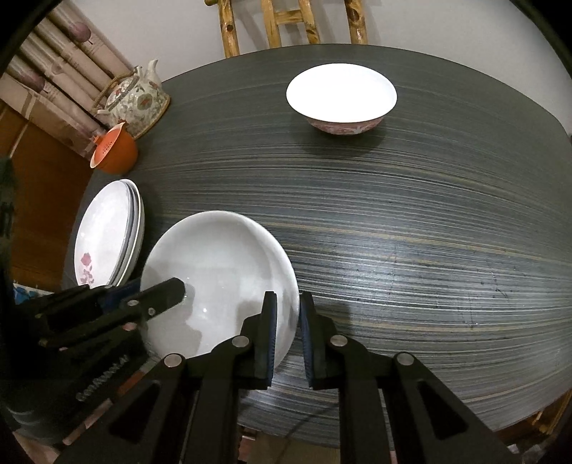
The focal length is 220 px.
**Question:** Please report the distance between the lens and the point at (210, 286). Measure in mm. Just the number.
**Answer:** 148

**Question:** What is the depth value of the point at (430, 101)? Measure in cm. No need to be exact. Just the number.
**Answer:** 21

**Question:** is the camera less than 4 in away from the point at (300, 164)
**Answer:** no

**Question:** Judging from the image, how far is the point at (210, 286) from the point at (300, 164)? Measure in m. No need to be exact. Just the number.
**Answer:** 0.15

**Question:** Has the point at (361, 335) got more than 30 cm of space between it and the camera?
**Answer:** no

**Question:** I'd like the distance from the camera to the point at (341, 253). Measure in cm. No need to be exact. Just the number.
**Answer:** 19

